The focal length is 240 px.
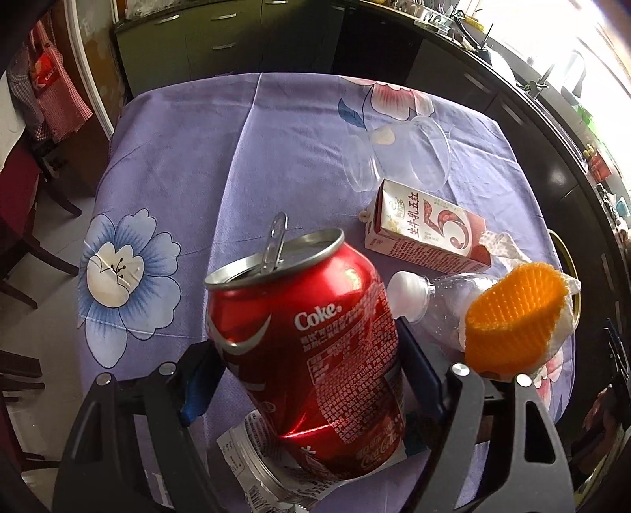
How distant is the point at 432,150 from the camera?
0.27m

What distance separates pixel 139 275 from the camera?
0.16 meters

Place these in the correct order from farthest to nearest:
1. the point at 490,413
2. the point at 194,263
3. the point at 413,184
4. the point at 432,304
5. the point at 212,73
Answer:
the point at 212,73
the point at 413,184
the point at 194,263
the point at 432,304
the point at 490,413

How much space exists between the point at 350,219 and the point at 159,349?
0.617ft

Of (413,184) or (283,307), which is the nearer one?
(283,307)

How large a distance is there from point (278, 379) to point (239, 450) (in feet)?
0.25

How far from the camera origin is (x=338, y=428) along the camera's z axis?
77 millimetres

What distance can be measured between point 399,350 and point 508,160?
433 millimetres

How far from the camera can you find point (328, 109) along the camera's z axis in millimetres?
270

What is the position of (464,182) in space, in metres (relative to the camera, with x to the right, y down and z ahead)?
(0.196, -0.099, 0.259)

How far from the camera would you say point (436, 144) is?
280 mm

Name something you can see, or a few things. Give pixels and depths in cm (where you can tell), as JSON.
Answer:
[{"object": "clear plastic cup", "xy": [398, 156]}, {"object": "dented red Coke can", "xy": [308, 347], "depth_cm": 7.4}, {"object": "clear bottle", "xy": [430, 304]}, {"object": "flattened labelled wrapper", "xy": [252, 462], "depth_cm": 9.0}, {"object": "milk carton", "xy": [428, 233], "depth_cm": 17.4}, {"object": "purple flowered tablecloth", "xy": [189, 158], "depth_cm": 21.1}]

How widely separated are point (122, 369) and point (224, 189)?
0.18m

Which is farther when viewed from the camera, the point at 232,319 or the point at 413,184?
the point at 413,184

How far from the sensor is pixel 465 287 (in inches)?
5.51

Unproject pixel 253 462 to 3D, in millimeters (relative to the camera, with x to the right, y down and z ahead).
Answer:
(-31, 105, 90)

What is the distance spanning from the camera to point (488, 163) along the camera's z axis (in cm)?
29.4

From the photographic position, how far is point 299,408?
7.5 centimetres
